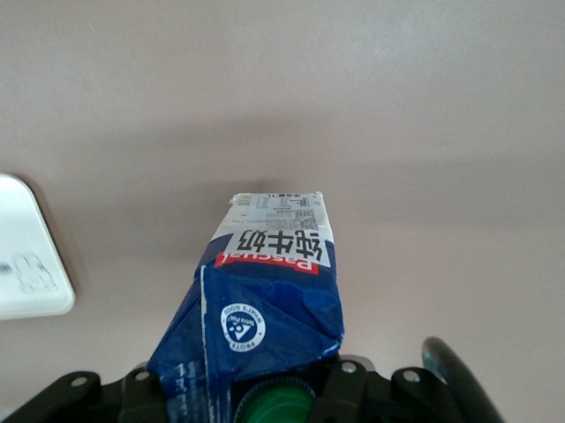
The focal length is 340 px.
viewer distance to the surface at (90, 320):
54.1 cm
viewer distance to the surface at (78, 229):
48.2 cm
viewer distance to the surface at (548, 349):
50.2 cm
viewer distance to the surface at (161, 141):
42.9 cm
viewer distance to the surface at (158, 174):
44.5 cm
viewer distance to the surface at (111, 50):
39.4 cm
